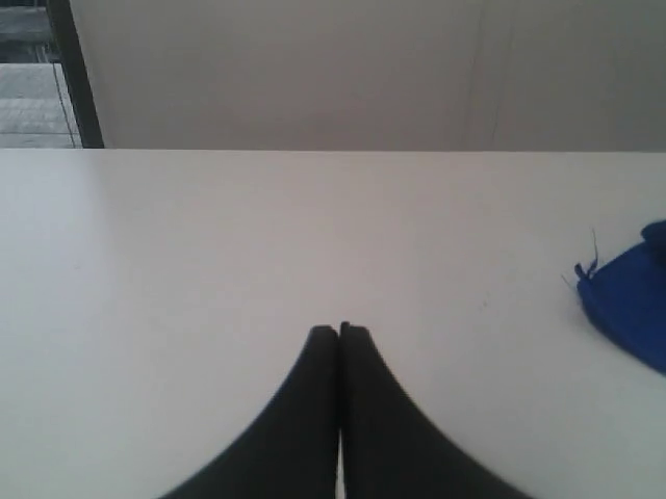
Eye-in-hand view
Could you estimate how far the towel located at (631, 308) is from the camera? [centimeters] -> 41.9 centimeters
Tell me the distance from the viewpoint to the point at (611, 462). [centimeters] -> 30.2 centimeters
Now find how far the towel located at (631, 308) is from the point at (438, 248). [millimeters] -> 169 millimeters
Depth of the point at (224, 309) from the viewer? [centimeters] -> 42.1 centimeters
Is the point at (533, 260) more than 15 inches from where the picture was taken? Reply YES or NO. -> YES
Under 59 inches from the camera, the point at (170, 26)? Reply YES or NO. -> YES
